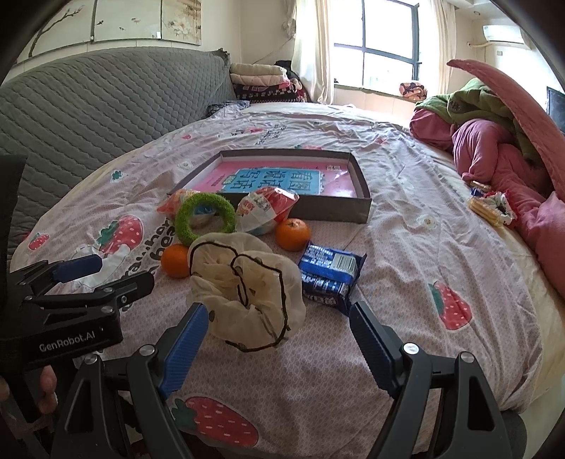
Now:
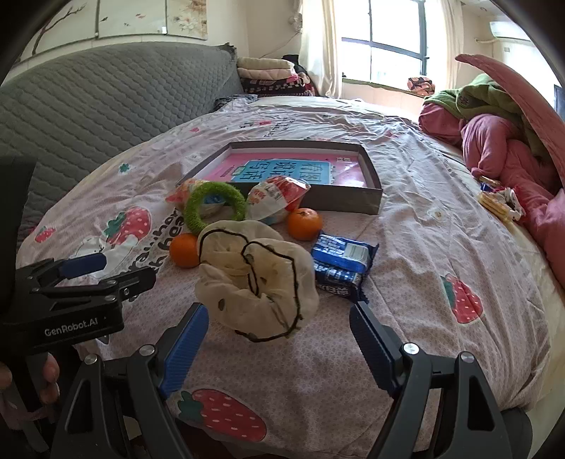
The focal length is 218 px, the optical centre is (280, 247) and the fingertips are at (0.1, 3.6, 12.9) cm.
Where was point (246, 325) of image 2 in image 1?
[236, 335]
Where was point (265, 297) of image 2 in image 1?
[253, 308]
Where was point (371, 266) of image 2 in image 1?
[358, 276]
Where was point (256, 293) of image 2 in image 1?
[245, 304]
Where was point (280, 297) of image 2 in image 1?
[268, 309]
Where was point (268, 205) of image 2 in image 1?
[257, 216]
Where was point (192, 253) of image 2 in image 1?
[183, 264]
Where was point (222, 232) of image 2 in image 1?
[212, 244]
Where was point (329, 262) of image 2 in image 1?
[316, 273]
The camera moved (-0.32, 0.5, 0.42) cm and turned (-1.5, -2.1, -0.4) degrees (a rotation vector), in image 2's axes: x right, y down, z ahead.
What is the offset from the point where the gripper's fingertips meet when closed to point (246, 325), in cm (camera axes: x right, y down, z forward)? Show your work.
In image 1: (236, 335)
Lens distortion: small
With the camera's turn undone = (236, 335) rotated by (1.5, 2.1, 0.4) degrees = (244, 328)
Shift in y = 328 - 325 = 3 px, too small to triangulate
Estimated depth ≈ 13.8 cm
Right of the camera ≈ -2.3 cm
Down from the camera ≈ 5.2 cm
From the fingertips = (right, down, depth) - fingertips = (-2.3, 5.2, 13.8) - (0.1, 3.6, 12.9) = (-2.4, 1.6, 0.9) cm
Would the fingertips close on that exact spot? maybe
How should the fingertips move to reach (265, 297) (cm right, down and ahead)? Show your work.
In image 1: (253, 308)
Lens distortion: small
With the camera's turn undone = (253, 308) rotated by (1.5, 2.1, 0.4) degrees = (261, 302)
Shift in y = 302 - 297 = 5 px, too small to triangulate
Estimated depth ≈ 14.7 cm
Right of the camera = (x - centre x) * depth / focal length = (265 - 280) * 14.7 / 218 = -1.0 cm
Down from the camera = (y - centre y) * depth / focal length = (297 - 247) * 14.7 / 218 = 3.4 cm
From the fingertips = (right, down, depth) - fingertips = (-1.0, 3.4, 14.7) - (0.1, 3.6, 12.9) = (-1.1, -0.2, 1.8) cm
Would the fingertips close on that exact spot? no
